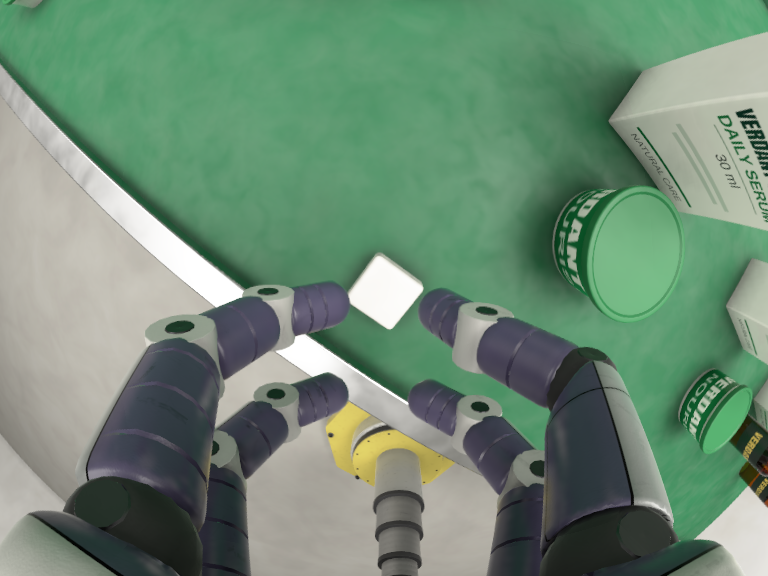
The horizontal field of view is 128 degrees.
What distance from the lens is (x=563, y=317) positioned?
1.036ft

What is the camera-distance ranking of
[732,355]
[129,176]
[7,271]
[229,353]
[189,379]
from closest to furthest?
1. [189,379]
2. [229,353]
3. [129,176]
4. [732,355]
5. [7,271]

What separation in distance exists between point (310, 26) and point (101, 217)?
1428 mm

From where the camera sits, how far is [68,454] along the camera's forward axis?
1587mm

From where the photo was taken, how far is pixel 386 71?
0.834 ft

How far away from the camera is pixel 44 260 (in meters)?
1.155

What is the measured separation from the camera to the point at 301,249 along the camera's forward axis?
0.301m

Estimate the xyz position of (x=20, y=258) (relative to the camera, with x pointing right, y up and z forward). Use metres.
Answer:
(-2.060, 0.167, 1.153)

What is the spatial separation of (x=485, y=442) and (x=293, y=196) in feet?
0.800

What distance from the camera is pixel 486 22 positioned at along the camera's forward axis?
23.6 centimetres

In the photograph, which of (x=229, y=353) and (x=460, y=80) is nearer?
(x=229, y=353)

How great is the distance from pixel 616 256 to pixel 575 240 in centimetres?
3.7

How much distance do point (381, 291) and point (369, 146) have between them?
124mm

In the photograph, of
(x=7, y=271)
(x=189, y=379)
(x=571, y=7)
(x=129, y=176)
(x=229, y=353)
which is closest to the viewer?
(x=189, y=379)

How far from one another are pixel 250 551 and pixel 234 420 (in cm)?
246.8

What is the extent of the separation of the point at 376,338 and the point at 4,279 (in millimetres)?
2523

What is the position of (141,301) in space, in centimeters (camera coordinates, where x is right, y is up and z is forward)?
(-102.6, -5.7, 120.2)

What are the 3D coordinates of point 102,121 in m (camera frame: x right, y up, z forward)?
(-0.314, 0.186, 0.260)

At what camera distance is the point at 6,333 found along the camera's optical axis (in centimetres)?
130.6

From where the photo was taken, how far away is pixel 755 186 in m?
0.138

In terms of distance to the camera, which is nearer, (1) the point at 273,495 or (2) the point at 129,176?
(2) the point at 129,176

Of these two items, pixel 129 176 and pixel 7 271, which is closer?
pixel 129 176

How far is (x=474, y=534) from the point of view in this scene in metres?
1.587
